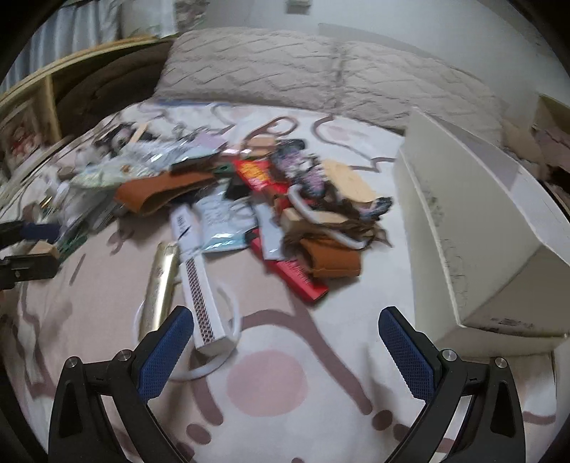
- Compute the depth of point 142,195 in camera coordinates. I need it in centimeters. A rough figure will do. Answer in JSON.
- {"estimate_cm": 16}
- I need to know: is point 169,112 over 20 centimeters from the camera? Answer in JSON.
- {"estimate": true}
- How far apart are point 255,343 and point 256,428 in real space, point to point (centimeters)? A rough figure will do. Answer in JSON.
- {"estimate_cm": 6}
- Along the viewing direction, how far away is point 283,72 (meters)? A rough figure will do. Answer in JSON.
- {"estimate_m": 0.53}
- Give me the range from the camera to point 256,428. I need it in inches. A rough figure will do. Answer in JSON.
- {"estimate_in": 3}
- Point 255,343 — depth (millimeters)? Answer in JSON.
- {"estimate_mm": 128}
